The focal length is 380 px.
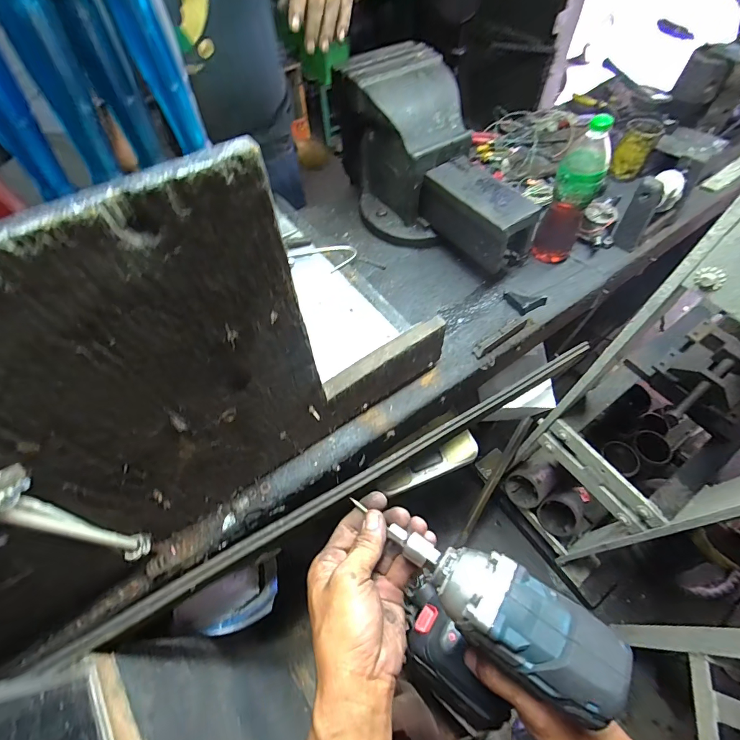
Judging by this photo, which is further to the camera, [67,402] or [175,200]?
[67,402]

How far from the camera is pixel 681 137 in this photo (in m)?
0.981

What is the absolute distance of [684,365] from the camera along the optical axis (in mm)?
809

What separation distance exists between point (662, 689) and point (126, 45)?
1.748m

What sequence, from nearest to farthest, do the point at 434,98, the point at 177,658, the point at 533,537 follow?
the point at 177,658
the point at 434,98
the point at 533,537

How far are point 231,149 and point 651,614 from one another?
167.8 centimetres

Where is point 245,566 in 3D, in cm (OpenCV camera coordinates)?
(-26.0, 41.1, 79.3)

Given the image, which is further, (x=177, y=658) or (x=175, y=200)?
(x=177, y=658)

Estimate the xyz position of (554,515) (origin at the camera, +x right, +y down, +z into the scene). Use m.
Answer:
(0.572, 0.452, 1.173)

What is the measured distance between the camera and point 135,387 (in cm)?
31.3

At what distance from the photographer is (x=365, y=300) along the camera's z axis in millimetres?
726

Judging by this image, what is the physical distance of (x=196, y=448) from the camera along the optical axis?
420 millimetres

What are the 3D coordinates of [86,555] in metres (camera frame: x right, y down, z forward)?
(-0.330, 0.216, 0.439)

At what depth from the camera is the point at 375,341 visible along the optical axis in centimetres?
68.0

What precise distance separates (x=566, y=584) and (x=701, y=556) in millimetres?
407

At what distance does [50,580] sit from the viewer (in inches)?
16.52

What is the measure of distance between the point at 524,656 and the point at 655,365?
84.6 cm

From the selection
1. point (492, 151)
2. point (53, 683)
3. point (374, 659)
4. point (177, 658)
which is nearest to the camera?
point (374, 659)

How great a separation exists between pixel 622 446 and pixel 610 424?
0.078m

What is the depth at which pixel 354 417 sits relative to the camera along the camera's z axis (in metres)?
0.613

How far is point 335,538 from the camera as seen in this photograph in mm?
344

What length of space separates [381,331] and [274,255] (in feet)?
1.274

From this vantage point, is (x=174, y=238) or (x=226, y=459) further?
(x=226, y=459)
